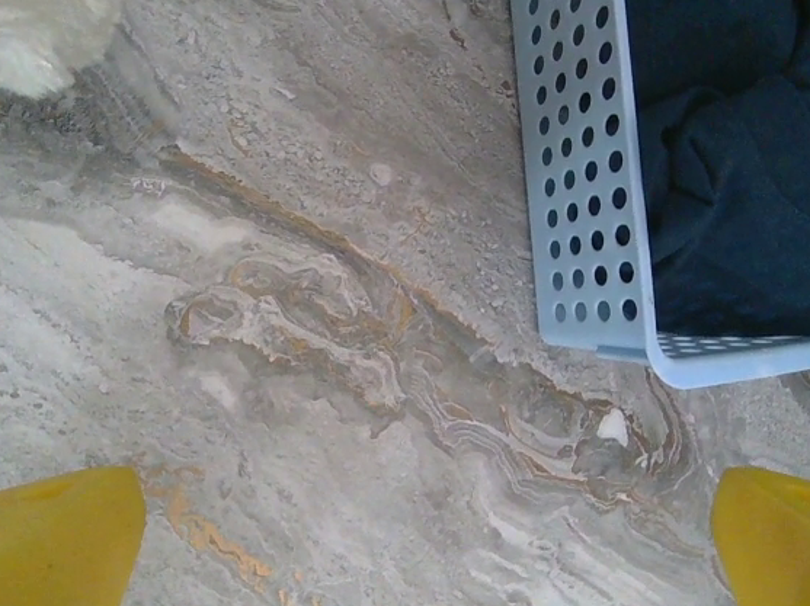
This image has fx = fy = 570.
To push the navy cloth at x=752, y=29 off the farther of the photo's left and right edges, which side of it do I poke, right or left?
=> right
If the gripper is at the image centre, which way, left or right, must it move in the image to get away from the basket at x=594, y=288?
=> left
